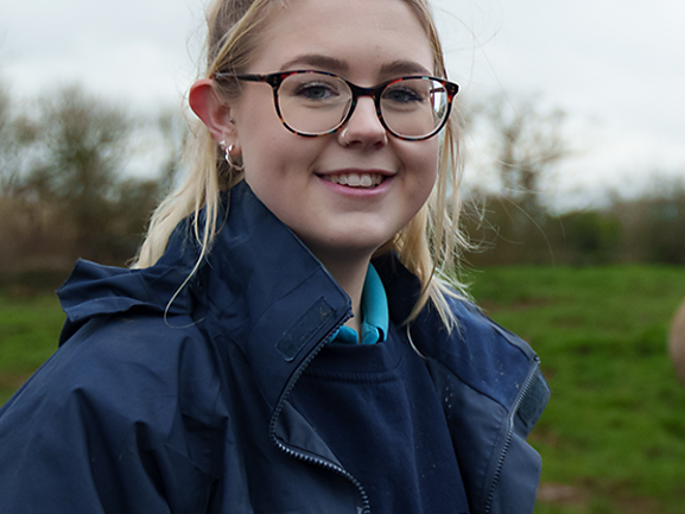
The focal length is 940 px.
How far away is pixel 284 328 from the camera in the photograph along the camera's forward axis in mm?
1415

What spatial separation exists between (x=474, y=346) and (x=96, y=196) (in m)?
29.3

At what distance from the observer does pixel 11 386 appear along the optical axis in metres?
12.2

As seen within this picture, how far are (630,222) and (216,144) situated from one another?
83.5 feet

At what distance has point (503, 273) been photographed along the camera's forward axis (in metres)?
19.8

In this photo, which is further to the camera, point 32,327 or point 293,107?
point 32,327

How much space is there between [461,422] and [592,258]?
78.9 ft

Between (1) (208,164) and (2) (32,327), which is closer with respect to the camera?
(1) (208,164)

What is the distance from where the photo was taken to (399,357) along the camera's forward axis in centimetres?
169

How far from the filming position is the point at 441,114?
64.1 inches

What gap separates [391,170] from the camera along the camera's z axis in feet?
5.08

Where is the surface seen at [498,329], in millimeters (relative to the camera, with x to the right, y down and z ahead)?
(317, 147, 1911)

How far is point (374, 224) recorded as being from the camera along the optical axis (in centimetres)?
154

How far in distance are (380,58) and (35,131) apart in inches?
1307

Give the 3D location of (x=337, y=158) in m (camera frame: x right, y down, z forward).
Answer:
(-0.01, -0.16, 1.51)

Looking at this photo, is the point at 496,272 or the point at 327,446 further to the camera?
the point at 496,272

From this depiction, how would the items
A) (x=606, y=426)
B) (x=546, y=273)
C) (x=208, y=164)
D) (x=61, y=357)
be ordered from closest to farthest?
(x=61, y=357) → (x=208, y=164) → (x=606, y=426) → (x=546, y=273)

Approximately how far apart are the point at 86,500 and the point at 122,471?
6 cm

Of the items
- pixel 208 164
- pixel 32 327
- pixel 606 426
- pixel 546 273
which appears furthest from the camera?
pixel 546 273

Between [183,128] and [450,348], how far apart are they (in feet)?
2.47

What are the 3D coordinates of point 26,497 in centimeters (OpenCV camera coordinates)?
(-39, 29, 120)

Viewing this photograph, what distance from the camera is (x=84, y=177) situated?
99.5ft

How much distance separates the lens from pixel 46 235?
2827 cm
